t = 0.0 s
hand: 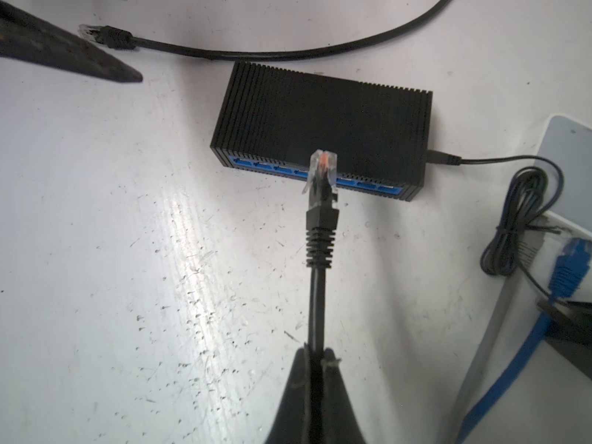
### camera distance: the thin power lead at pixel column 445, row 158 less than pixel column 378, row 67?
yes

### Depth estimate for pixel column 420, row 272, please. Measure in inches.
Close to 6.4 in.

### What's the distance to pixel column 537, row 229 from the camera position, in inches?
It's roughly 5.6 in from the lens.

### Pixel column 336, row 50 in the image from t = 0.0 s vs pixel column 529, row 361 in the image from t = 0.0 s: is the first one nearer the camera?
no

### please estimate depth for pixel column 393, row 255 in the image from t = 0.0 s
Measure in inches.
6.6 in.

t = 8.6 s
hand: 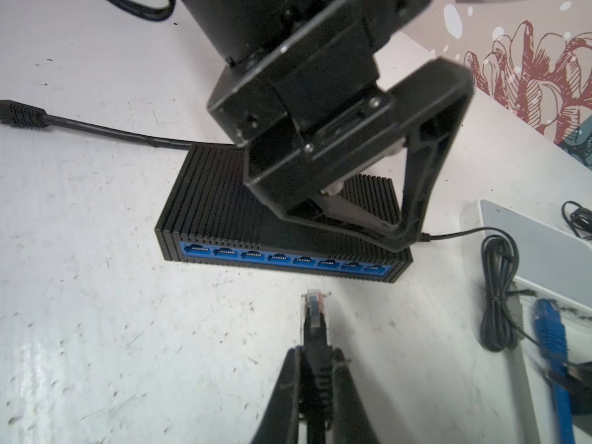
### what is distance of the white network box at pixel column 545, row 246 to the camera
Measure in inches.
The white network box at pixel column 545, row 246 sits about 6.9 in away.

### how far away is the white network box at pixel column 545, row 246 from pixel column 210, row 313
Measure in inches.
Roughly 9.4 in in a straight line.

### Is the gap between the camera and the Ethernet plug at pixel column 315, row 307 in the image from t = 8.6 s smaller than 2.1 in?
no

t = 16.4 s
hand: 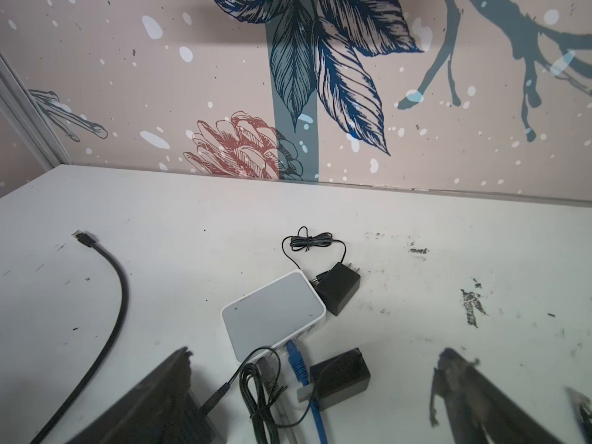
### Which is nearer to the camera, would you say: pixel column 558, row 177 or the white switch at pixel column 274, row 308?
Closer: the white switch at pixel column 274, row 308

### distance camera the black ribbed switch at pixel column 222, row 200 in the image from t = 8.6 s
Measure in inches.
Its depth is about 5.6 in.

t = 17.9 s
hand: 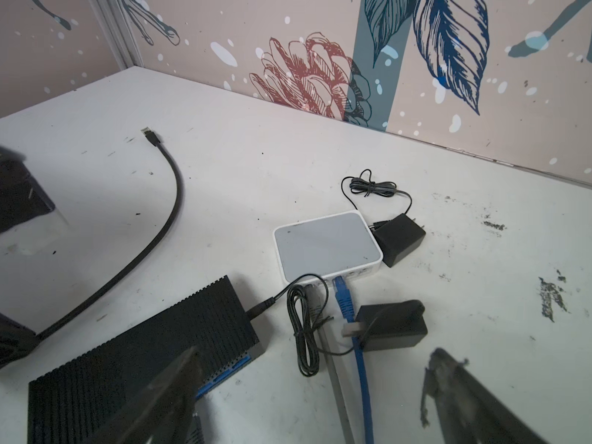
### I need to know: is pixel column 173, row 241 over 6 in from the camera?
yes

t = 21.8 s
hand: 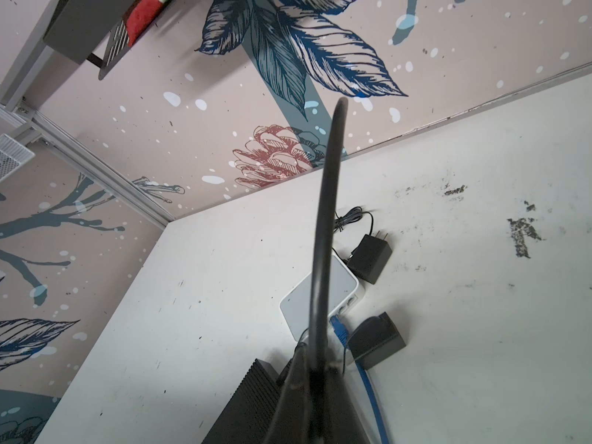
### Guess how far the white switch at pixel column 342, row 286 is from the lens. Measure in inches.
It's 11.9 in away.

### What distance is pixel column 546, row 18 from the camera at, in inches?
12.1 in.

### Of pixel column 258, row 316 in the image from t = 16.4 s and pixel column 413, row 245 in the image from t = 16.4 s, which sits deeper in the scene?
Pixel column 413, row 245 in the image from t = 16.4 s, I'd say.

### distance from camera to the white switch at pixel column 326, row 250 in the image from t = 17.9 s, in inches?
It's 9.9 in away.

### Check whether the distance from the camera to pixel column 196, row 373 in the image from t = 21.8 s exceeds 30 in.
no

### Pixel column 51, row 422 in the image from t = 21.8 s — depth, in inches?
Close to 20.7 in.

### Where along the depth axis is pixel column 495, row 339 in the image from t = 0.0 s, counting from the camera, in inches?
About 5.9 in from the camera.

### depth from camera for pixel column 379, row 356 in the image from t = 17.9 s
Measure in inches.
Estimated at 8.3 in.

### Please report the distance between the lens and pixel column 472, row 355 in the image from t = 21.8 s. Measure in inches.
Maybe 8.4 in.

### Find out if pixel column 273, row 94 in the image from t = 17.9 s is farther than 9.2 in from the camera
yes

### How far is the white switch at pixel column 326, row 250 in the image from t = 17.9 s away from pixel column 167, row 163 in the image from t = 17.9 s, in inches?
About 10.8 in, straight-line.

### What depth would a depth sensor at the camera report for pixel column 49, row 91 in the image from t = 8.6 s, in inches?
8.2 in from the camera.

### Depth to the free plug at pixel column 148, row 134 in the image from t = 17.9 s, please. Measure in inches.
I'd say 16.1 in.

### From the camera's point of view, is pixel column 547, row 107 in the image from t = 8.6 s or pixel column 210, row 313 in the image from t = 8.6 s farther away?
Pixel column 547, row 107 in the image from t = 8.6 s is further away.

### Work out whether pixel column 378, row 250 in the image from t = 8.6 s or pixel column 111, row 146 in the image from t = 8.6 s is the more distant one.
That's pixel column 111, row 146 in the image from t = 8.6 s.

